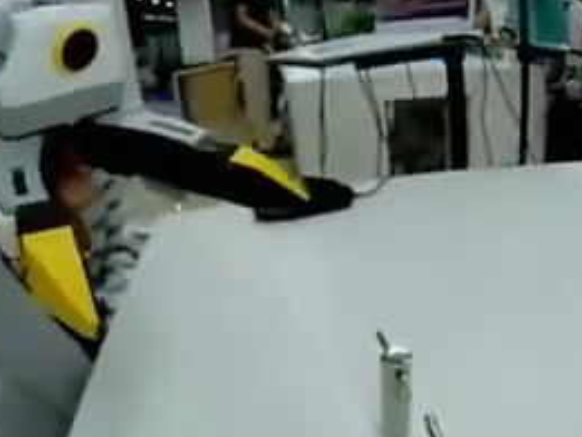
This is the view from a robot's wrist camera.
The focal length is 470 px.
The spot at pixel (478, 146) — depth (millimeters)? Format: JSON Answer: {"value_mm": 2045}
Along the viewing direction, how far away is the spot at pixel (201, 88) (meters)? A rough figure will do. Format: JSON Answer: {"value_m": 5.05}
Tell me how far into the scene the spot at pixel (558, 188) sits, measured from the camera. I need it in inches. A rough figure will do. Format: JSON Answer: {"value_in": 20}
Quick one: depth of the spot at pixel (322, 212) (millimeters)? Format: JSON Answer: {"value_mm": 509}
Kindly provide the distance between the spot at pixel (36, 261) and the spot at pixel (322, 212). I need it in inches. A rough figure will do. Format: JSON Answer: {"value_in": 14}
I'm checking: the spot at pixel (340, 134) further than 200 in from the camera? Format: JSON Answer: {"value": false}
